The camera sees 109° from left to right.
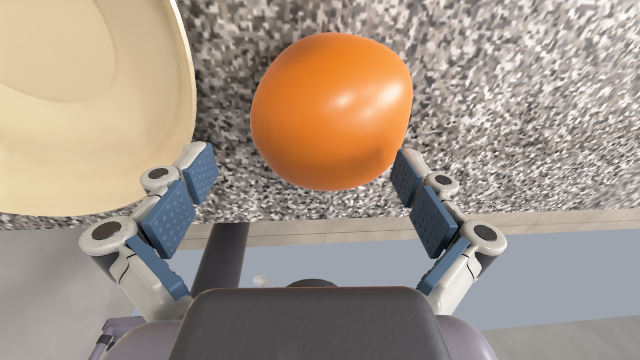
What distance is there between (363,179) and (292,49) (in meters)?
0.099

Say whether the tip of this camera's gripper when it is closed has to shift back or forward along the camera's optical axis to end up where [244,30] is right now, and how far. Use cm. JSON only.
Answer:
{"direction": "forward", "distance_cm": 4.0}

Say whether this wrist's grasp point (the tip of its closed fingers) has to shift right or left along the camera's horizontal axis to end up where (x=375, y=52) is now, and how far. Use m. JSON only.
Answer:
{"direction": "right", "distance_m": 0.040}

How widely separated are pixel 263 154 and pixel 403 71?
103mm

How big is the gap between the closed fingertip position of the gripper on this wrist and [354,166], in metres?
0.032

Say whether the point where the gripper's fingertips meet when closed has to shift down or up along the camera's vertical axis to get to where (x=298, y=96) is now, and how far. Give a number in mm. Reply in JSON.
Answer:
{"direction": "up", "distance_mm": 34}

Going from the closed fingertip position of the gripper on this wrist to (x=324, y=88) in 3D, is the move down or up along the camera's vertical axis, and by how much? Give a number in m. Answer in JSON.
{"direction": "up", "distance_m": 0.037}

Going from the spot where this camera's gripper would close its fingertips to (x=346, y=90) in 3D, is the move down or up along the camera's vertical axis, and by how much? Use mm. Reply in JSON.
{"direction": "up", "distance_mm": 36}

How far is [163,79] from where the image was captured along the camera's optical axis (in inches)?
6.96

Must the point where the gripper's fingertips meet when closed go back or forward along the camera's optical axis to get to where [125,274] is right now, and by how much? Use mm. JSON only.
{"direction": "back", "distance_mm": 67}

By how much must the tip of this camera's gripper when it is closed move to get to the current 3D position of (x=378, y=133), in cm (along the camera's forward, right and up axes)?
(-0.2, 4.3, 1.6)

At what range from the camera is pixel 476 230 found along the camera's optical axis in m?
0.086

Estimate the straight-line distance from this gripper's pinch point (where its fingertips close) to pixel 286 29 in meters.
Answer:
0.117

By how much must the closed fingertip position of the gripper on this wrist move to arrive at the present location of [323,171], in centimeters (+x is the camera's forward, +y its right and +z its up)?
(1.2, 1.0, -0.6)

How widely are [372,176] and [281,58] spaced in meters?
0.101

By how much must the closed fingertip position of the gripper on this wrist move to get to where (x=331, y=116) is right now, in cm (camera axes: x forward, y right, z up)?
(-1.5, 1.4, 2.3)

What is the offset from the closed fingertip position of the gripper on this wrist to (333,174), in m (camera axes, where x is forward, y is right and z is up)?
(0.015, 0.017, -0.008)

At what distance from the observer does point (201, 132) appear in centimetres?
22.6

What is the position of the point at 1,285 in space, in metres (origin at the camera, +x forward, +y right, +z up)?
(0.759, -1.049, -0.348)

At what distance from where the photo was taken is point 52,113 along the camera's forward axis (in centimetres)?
19.2
